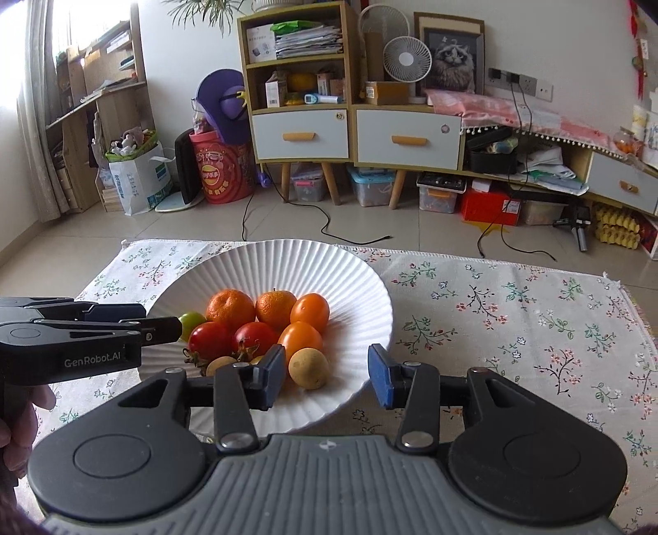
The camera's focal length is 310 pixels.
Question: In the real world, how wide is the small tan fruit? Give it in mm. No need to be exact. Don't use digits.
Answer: twenty-five millimetres

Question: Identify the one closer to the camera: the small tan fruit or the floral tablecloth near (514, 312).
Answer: the small tan fruit

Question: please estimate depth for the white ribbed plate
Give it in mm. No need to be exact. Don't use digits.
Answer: two hundred ninety-nine millimetres

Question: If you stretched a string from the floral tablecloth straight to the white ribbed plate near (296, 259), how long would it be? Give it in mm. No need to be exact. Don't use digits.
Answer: two hundred twenty-seven millimetres

